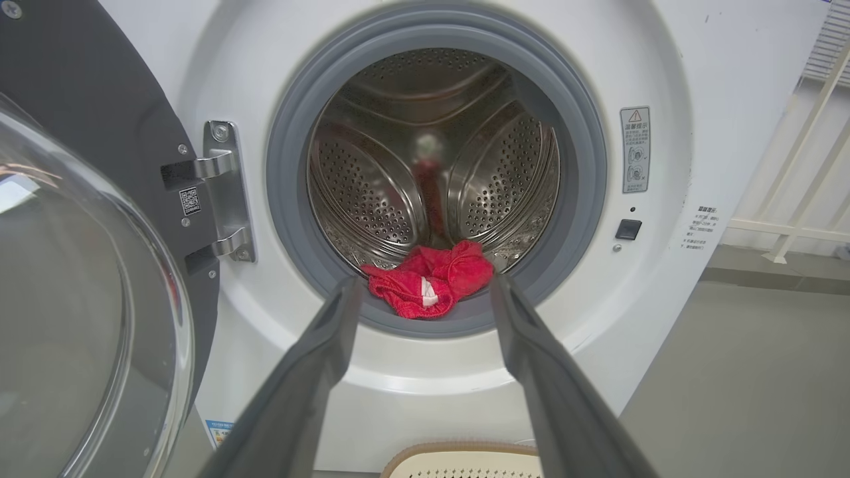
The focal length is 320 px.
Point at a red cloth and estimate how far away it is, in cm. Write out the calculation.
Position in the image: (455, 269)
Endpoints: (381, 297), (488, 261)
Apparent size = √((488 - 381)² + (297 - 261)²) = 113 px
Physical size ≈ 15.1 cm
Distance = focal length · physical size / apparent size = 320 · 15.1 / 113 = 42.8 cm
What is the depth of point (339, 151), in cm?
64.9
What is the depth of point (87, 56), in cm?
16.5
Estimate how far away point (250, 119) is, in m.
0.282
